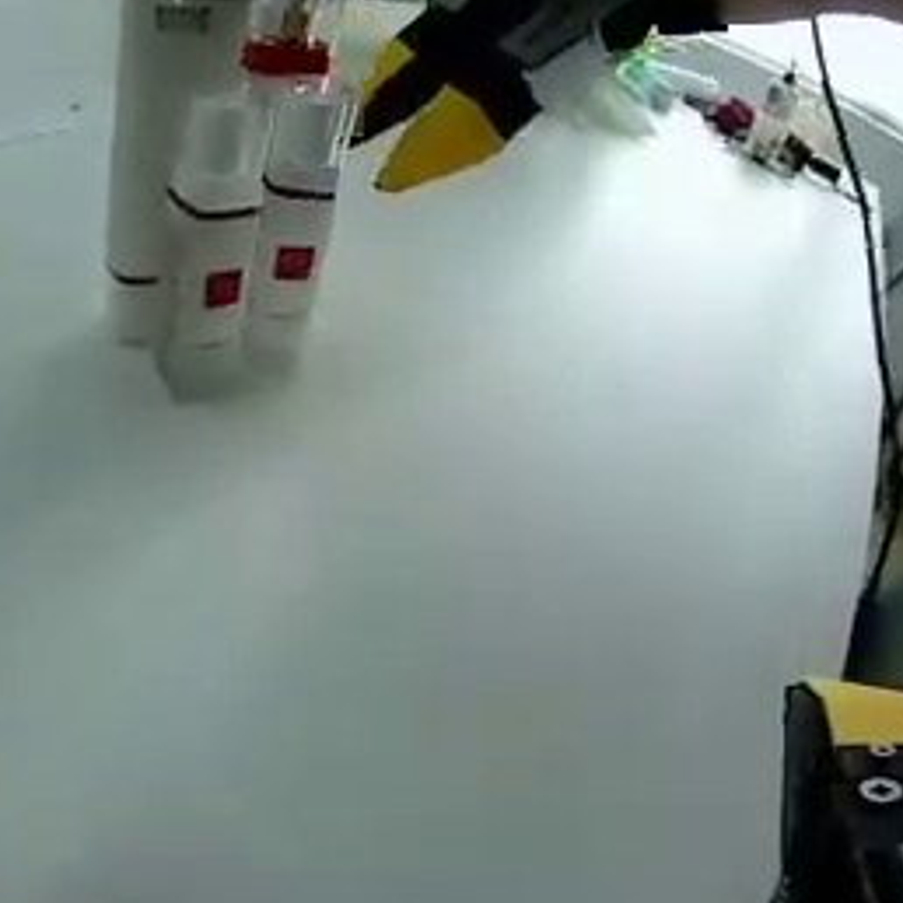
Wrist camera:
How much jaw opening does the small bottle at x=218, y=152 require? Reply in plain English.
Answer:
The span of the small bottle at x=218, y=152 from edge to edge is 3.1 centimetres.
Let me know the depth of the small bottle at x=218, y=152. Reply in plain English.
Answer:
The small bottle at x=218, y=152 sits 23.8 centimetres from the camera.
